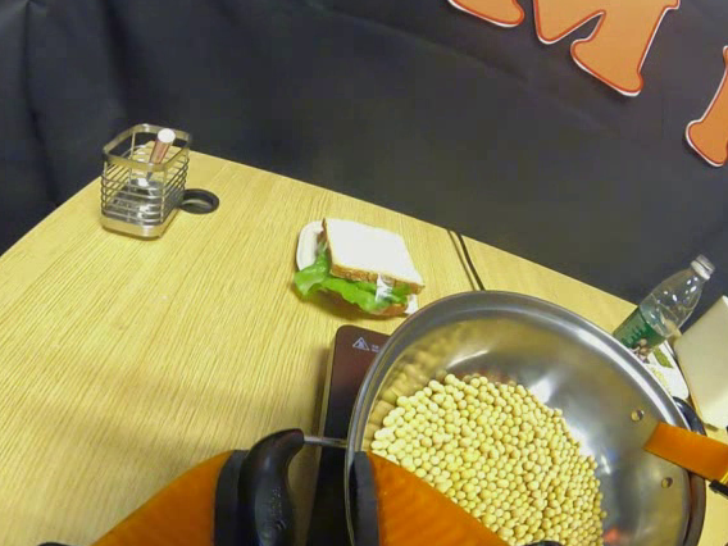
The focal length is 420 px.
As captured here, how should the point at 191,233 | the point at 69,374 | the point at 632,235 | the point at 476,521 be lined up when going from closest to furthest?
the point at 476,521, the point at 69,374, the point at 191,233, the point at 632,235

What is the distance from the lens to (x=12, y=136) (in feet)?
1.358

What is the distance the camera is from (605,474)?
0.778 ft

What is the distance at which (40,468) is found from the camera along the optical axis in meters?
0.167

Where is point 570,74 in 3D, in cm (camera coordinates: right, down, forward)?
(32.1, -32.4, 48.4)

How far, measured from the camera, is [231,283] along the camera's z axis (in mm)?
379

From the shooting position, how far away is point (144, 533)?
6.9 centimetres

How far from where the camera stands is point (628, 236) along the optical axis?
670mm

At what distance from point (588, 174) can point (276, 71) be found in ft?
1.720

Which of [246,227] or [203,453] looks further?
[246,227]

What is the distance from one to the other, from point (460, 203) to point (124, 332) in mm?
540

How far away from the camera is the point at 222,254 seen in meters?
0.411

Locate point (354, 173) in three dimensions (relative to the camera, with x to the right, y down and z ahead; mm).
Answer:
(-11, -174, 619)

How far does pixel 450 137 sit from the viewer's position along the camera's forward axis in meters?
0.572

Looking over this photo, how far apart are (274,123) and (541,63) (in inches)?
16.19

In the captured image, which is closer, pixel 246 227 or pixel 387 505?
pixel 387 505

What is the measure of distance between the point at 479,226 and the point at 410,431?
536 millimetres

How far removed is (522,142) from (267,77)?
1.289 feet

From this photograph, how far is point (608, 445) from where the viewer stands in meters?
0.252

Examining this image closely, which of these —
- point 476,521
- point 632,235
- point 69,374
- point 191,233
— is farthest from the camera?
point 632,235

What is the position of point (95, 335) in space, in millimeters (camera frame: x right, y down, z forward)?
(-207, 56, 267)

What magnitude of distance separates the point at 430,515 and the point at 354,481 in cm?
3.0

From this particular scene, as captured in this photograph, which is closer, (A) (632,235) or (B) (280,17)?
(B) (280,17)
